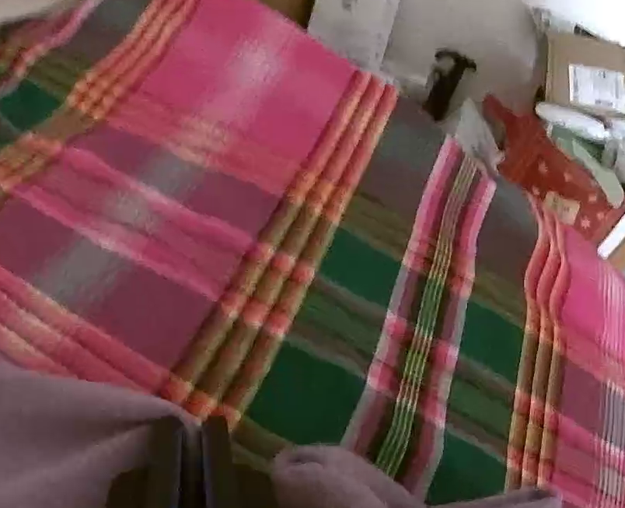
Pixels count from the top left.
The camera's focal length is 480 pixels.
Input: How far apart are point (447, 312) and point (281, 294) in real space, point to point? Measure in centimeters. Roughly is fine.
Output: That's roughly 9 cm.
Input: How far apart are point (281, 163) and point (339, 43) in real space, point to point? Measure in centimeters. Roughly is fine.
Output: That's roughly 86 cm.
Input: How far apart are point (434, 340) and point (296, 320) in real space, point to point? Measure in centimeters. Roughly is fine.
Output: That's roughly 7 cm.
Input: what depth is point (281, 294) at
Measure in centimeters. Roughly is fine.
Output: Maybe 22 cm.
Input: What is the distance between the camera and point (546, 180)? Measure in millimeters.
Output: About 837 mm.
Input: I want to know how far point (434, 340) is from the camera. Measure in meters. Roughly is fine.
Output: 0.23 m from the camera.
